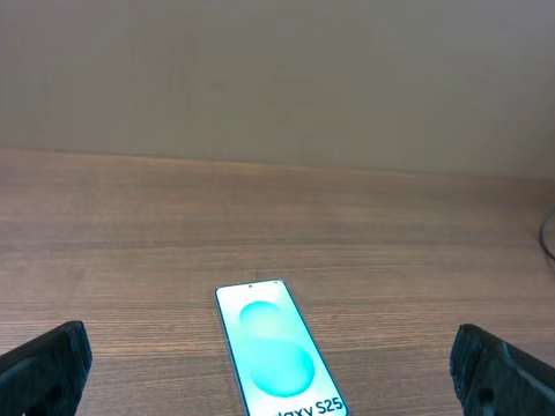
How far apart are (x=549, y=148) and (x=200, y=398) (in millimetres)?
790

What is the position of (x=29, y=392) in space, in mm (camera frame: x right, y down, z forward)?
(-48, 36, 72)

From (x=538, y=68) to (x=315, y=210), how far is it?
0.477m

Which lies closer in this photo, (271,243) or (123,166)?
(271,243)

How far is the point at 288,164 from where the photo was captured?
0.646 metres

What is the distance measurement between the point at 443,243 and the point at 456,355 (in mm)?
428

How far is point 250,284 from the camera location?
365 millimetres

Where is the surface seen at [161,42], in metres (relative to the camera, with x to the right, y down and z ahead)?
(-0.161, -0.230, 0.518)

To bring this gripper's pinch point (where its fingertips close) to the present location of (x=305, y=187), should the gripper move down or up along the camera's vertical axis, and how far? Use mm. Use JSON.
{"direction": "up", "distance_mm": 65}

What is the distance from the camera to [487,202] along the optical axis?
61.7cm

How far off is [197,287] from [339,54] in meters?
0.410

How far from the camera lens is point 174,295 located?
13.52 inches

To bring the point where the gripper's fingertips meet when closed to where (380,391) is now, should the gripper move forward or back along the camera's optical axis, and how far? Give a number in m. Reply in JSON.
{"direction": "forward", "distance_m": 0.190}

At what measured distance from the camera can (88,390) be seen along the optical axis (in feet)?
0.836

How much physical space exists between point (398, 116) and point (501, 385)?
612 millimetres

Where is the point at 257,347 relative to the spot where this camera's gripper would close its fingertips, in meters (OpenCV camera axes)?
(-0.015, 0.079, 0.208)

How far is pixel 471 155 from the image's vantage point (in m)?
0.702

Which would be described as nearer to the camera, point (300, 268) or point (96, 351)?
point (96, 351)

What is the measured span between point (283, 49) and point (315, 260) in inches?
12.68

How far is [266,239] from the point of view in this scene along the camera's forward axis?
44.1 centimetres

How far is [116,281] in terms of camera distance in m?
0.348

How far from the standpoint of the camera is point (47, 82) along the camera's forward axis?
1.704 ft

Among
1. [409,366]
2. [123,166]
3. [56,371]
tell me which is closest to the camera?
[56,371]

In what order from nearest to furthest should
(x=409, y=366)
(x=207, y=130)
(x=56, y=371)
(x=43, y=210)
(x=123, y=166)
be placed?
(x=56, y=371) < (x=409, y=366) < (x=43, y=210) < (x=123, y=166) < (x=207, y=130)

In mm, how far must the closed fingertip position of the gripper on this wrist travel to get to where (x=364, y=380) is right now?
231

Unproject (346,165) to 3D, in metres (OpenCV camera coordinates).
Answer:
(0.122, -0.075, 0.666)
